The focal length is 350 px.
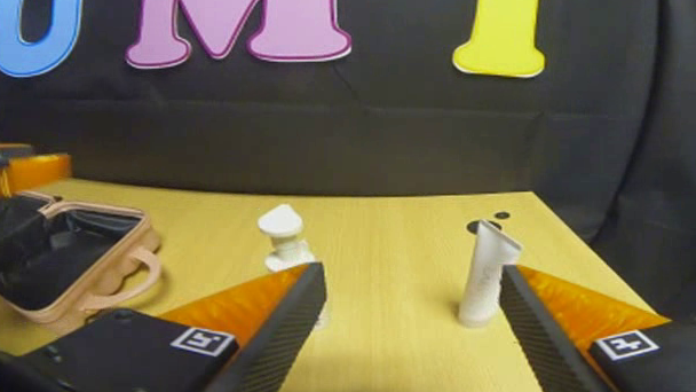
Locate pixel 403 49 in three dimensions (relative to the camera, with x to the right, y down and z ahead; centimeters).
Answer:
(7.4, -23.6, 45.3)

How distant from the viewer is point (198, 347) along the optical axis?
0.076 meters

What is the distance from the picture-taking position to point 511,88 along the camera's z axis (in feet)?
1.587

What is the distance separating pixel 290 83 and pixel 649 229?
30.75 inches

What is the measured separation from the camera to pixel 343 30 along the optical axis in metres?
0.435

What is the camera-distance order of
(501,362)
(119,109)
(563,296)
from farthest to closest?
(119,109) → (501,362) → (563,296)

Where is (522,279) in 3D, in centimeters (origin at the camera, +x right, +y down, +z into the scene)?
(6.9, 4.1, 12.5)

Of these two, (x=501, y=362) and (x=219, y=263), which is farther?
(x=219, y=263)

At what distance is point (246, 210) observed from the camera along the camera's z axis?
23.23 inches

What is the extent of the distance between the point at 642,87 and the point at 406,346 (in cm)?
67.2

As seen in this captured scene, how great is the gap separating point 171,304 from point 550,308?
40.1cm

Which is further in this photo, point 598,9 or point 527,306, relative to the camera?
point 598,9

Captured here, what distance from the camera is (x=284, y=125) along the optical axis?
0.537 m

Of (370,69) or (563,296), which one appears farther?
(370,69)

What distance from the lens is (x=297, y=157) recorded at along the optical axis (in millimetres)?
577

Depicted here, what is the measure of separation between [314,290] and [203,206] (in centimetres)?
52.4

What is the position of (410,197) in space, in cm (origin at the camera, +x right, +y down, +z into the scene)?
(11.2, 0.4, 62.2)

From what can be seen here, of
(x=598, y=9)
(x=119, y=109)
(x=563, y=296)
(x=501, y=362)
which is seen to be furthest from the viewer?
(x=119, y=109)

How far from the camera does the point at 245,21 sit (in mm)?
422

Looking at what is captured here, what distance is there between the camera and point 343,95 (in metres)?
0.502

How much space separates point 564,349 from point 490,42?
0.502 m

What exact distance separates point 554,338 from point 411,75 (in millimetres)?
472

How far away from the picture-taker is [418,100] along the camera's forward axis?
1.653 feet
